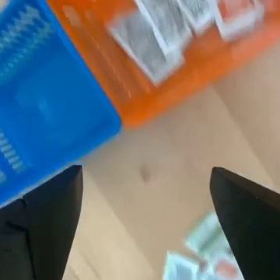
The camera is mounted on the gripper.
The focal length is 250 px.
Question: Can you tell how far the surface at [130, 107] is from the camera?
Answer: Looks like 6.8 inches.

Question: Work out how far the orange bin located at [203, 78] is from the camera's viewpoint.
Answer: Its depth is about 6.1 inches.

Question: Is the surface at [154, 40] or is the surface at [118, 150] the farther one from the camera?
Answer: Looks like the surface at [118, 150].

